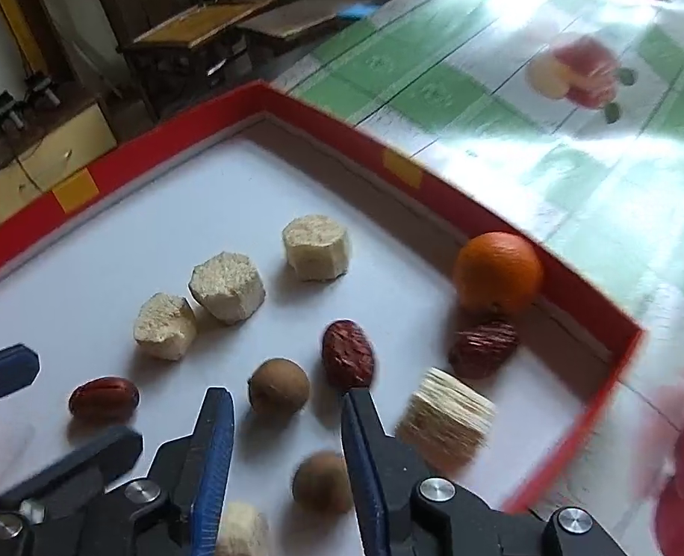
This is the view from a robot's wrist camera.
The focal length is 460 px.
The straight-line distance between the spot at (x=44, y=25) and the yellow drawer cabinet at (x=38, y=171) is 25.1 in.
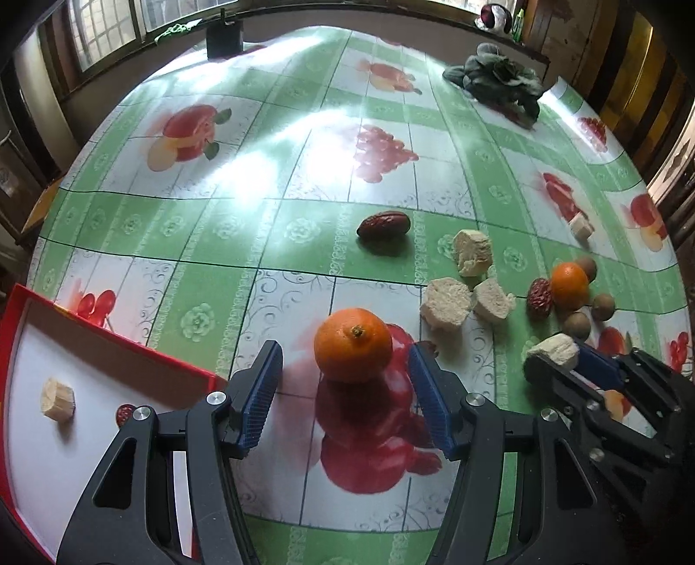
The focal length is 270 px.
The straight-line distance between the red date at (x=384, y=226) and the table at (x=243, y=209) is 3.9 in.
